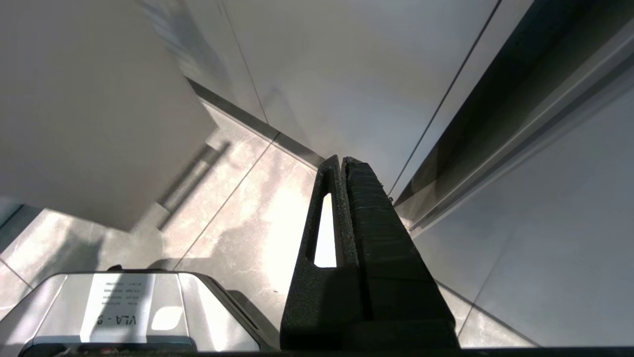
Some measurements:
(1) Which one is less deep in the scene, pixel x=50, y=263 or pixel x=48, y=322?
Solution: Pixel x=48, y=322.
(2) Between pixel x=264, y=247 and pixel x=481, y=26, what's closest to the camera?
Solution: Pixel x=481, y=26.
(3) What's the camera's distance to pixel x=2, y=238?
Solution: About 78.4 cm.
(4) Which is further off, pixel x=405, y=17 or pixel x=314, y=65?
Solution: Pixel x=314, y=65.
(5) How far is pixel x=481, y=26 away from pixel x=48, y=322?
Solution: About 68.6 cm.
